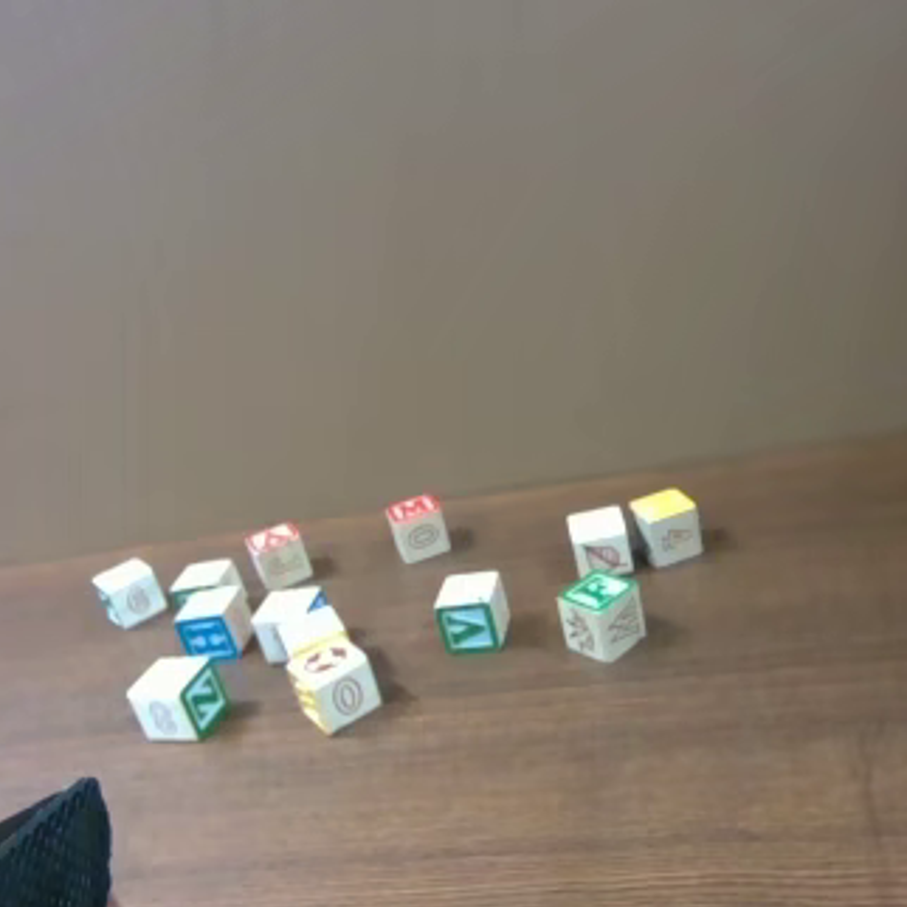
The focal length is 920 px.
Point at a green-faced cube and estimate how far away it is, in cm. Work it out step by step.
Location: (178, 699)
Edges: (159, 660), (198, 738)
Size in the image = √((198 - 159)² + (738 - 660)²) = 87 px
Actual size ≈ 4.4 cm
Distance = focal length × actual size / size in the image = 920 × 4.4 / 87 = 46.5 cm
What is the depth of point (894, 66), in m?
0.51
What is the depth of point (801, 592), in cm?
45.8
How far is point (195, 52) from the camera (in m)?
0.53
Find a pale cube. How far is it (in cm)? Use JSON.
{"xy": [128, 590], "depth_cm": 56.5}
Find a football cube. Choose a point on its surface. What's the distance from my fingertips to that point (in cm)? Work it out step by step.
Where the fingertips would meet: pixel (547, 841), depth ≈ 9.5 cm
Football cube: pixel (474, 595), depth ≈ 46.4 cm
Ahead = object depth - fingertip depth = 46.4 - 9.5 = 36.9 cm
Right of the fingertips ≈ -3.7 cm
Down from the fingertips ≈ 1.1 cm
Total distance = √(ahead² + right² + down²) = √(36.9² + (-3.7)² + 1.1²) = 37.1 cm
